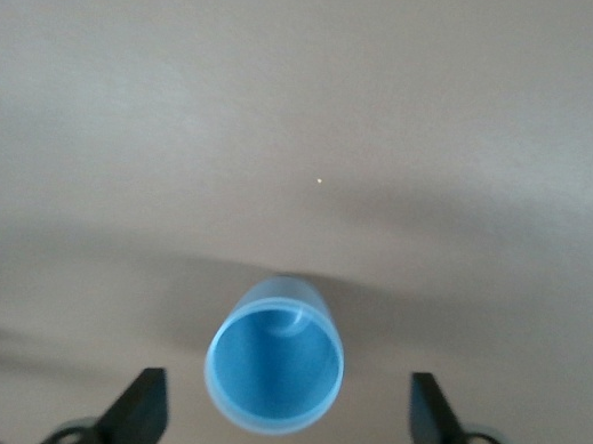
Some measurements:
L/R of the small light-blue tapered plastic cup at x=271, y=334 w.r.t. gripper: left
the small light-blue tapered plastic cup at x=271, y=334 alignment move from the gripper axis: 2.7 centimeters to the left, then 3.8 centimeters down
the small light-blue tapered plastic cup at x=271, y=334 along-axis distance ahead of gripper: 19.2 centimeters
